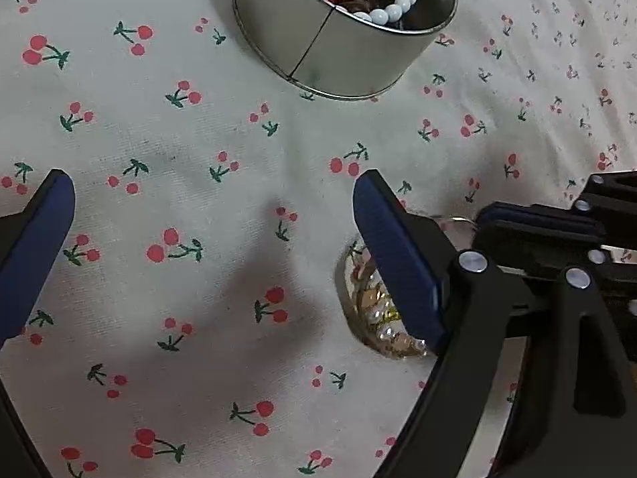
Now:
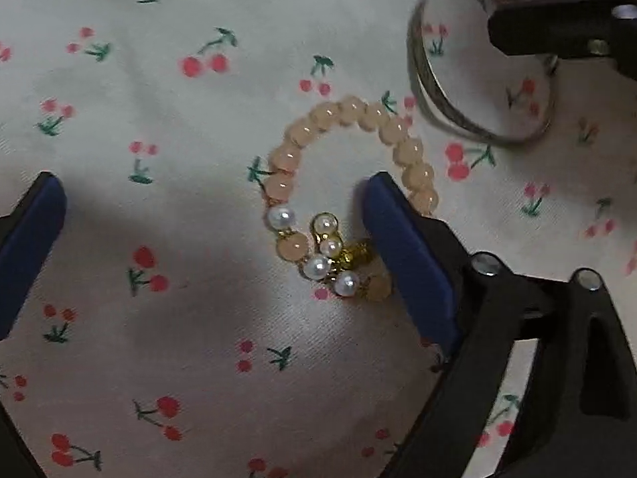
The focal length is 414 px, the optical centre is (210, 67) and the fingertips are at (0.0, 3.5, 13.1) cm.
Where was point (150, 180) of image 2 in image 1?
[287, 239]
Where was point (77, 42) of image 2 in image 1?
[257, 114]
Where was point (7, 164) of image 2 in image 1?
[165, 191]
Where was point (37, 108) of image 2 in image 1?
[210, 155]
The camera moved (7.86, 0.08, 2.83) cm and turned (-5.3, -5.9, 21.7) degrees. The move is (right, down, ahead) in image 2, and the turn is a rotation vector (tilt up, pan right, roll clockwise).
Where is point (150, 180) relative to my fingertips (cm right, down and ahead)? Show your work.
In image 1: (287, 239)
Lens distortion: large, but it has little effect on this depth
With the camera's turn undone = (287, 239) rotated by (5.3, 5.9, -21.7) degrees = (380, 153)
Disparity in x = 380 - 150 = 230 px
Pixels from centre = 380 - 210 = 170 px
Depth = (focal length · move right - pixels from centre · move ahead) / disparity = (414 · 7.86 - 170 · 2.83) / 230 = (3254.04 - 481.1) / 230 = 2772.94 / 230 = 12.1 cm
Right of the camera = (x - centre x) · depth / focal length = (150 - 210) · 12.1 / 414 = -1.8 cm
Down from the camera = (y - centre y) · depth / focal length = (180 - 67) · 12.1 / 414 = 3.3 cm
From the fingertips = (right, down, depth) - fingertips = (-1.8, 3.3, 12.1) - (0.0, 3.5, 13.1) = (-1.8, -0.2, -1.0) cm
Would the fingertips close on that exact spot? yes
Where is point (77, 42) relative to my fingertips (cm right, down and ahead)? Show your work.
In image 1: (257, 114)
Lens distortion: small
With the camera's turn undone = (257, 114) rotated by (5.3, 5.9, -21.7) degrees = (307, 48)
Disparity in x = 307 - 77 = 230 px
Pixels from centre = 307 - 210 = 97 px
Depth = (focal length · move right - pixels from centre · move ahead) / disparity = (414 · 7.86 - 97 · 2.83) / 230 = (3254.04 - 274.51) / 230 = 2979.53 / 230 = 13.0 cm
Right of the camera = (x - centre x) · depth / focal length = (77 - 210) · 13.0 / 414 = -4.2 cm
Down from the camera = (y - centre y) · depth / focal length = (42 - 67) · 13.0 / 414 = -0.8 cm
From the fingertips = (right, down, depth) - fingertips = (-4.2, -0.8, 13.0) - (0.0, 3.5, 13.1) = (-4.2, -4.3, -0.1) cm
Would the fingertips close on that exact spot? no
